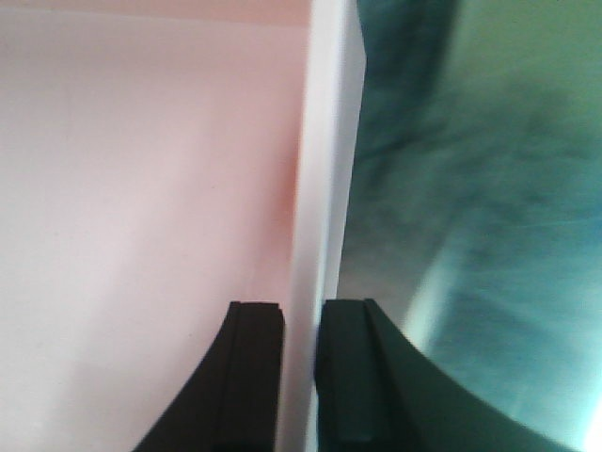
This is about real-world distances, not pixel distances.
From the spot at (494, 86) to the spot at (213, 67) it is 13 cm.
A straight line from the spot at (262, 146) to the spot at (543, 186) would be 13 cm long.
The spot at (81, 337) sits 20 cm from the camera.
